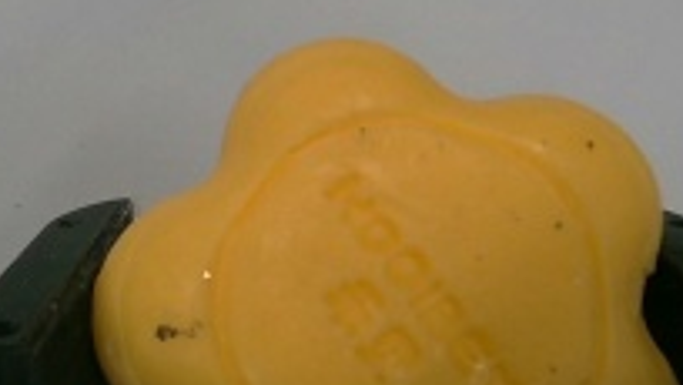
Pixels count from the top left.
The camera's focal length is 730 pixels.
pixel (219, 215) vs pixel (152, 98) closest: pixel (219, 215)
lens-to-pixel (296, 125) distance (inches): 3
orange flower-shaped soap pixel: (390, 346)
